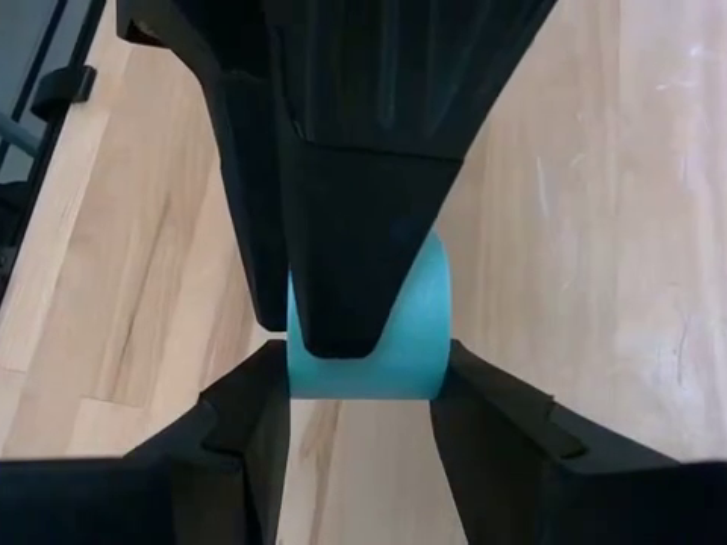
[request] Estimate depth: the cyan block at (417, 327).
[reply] about 9.0 cm
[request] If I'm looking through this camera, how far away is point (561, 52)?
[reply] about 21.0 cm
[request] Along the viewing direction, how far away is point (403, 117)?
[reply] about 7.2 cm
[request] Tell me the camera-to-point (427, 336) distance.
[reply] about 9.1 cm
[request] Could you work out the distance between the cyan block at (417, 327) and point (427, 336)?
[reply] about 0.3 cm
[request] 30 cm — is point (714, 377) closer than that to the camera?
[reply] yes
